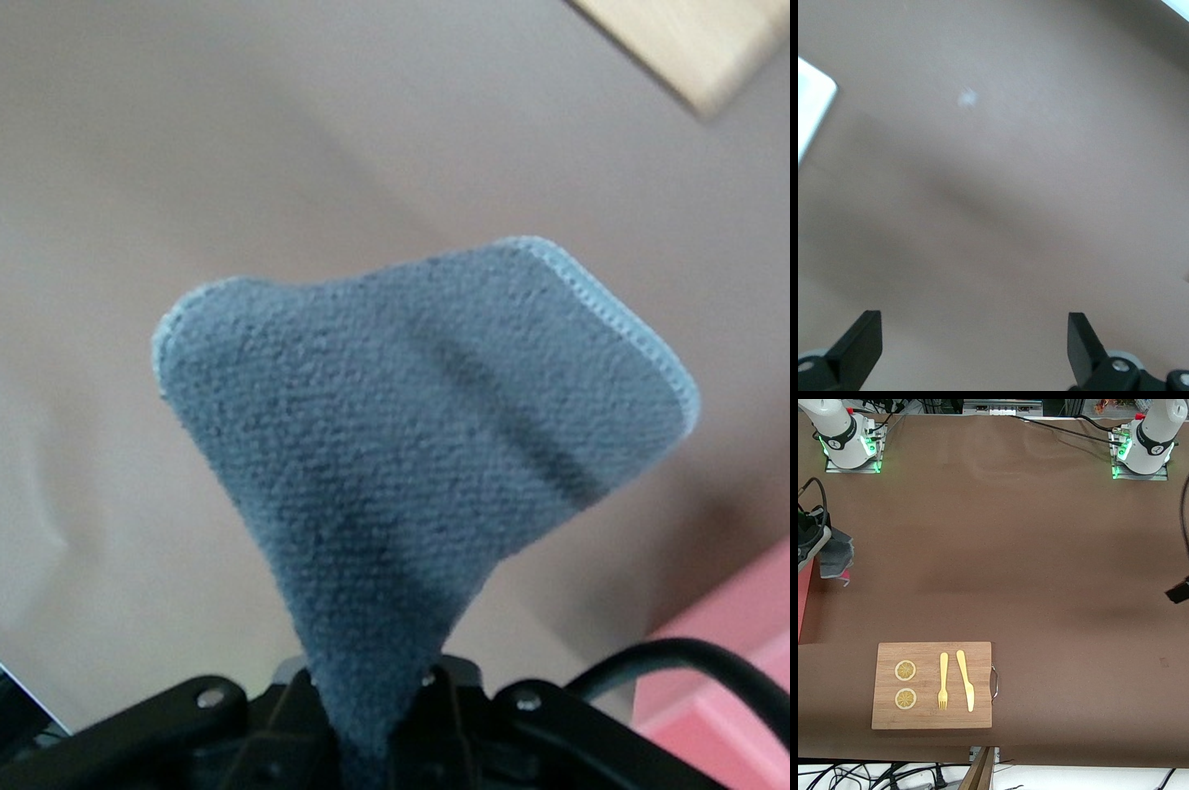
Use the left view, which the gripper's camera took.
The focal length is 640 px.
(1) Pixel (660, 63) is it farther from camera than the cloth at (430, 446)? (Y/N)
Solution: Y
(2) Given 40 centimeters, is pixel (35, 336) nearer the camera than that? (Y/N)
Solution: N
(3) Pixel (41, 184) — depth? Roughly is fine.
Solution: 55 centimeters
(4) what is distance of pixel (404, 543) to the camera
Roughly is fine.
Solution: 16 centimeters
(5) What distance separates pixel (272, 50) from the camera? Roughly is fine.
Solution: 45 centimeters
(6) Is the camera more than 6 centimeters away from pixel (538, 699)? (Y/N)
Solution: Y
